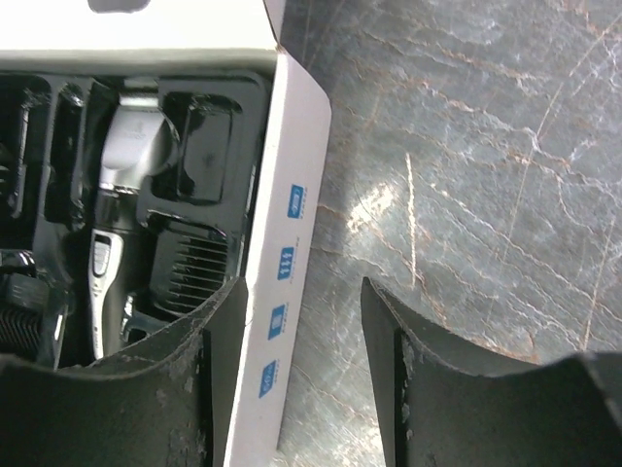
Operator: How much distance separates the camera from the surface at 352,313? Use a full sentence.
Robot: The estimated depth of the surface at 352,313 from the camera is 0.206 m.
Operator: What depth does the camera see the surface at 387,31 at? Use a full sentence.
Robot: From the look of it, the surface at 387,31 is 0.200 m from the camera.
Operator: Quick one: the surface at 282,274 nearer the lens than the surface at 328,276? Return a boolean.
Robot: true
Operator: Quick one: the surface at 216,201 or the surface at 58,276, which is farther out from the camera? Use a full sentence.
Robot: Checking the surface at 58,276 against the surface at 216,201, the farther from the camera turns out to be the surface at 58,276.
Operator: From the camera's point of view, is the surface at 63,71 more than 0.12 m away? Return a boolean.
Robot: true
